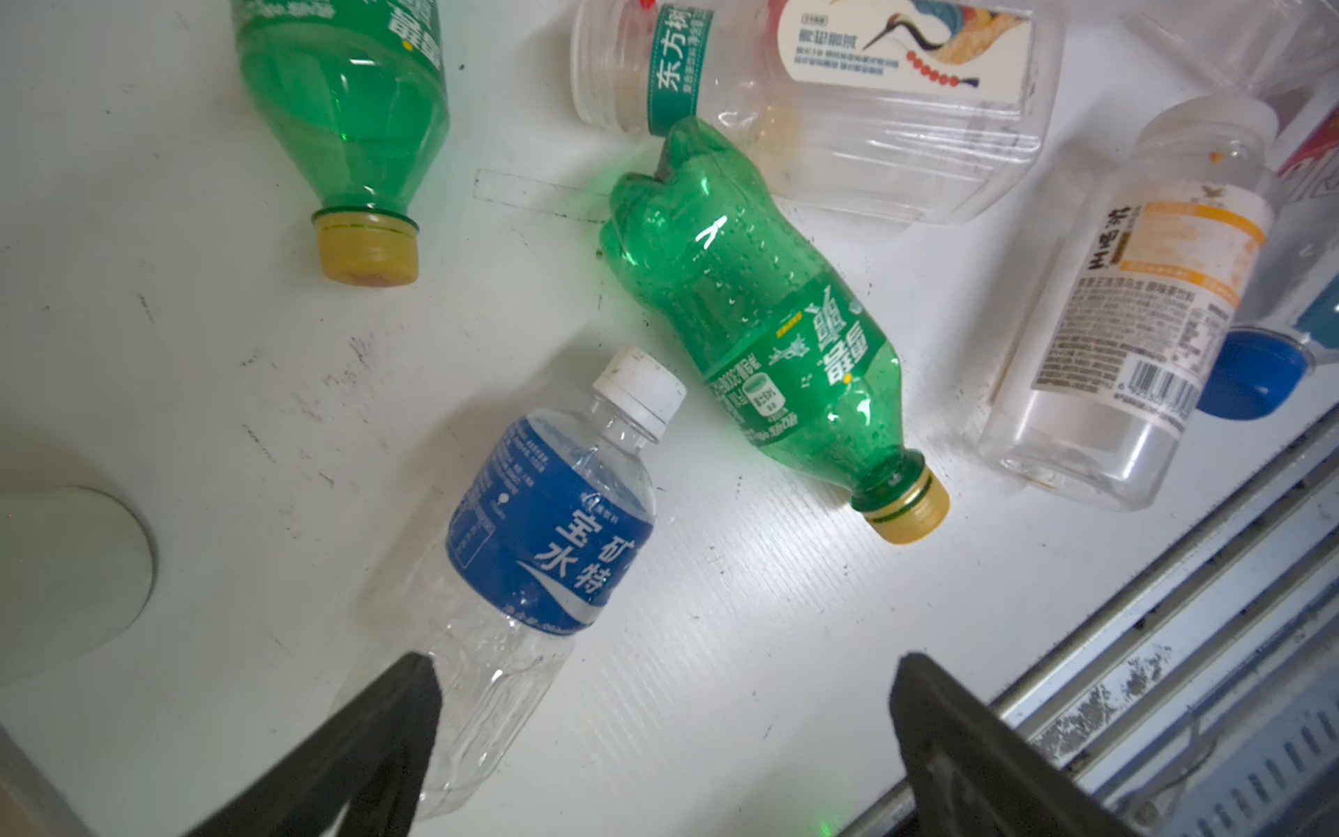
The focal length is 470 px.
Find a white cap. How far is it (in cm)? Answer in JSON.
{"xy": [639, 385], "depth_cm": 16.2}
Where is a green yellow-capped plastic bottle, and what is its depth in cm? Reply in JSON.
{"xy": [341, 62], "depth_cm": 14.3}
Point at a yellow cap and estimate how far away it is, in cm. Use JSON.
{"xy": [369, 245], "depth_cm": 15.7}
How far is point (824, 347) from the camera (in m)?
0.150
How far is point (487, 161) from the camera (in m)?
0.197
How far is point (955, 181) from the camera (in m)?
0.159
